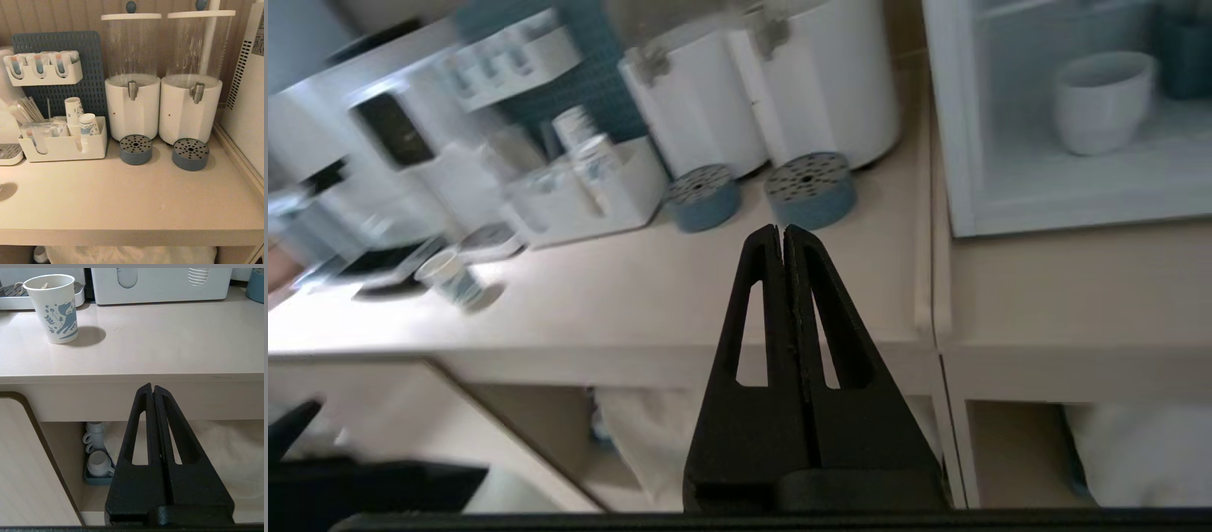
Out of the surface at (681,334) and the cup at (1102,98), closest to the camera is the cup at (1102,98).
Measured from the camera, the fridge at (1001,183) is 486 mm away.
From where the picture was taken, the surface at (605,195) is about 796 mm away.
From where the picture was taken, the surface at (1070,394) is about 445 mm away.
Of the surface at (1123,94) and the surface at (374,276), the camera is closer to the surface at (1123,94).
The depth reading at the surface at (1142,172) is 431 mm.
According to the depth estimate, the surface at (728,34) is 667 mm from the camera.
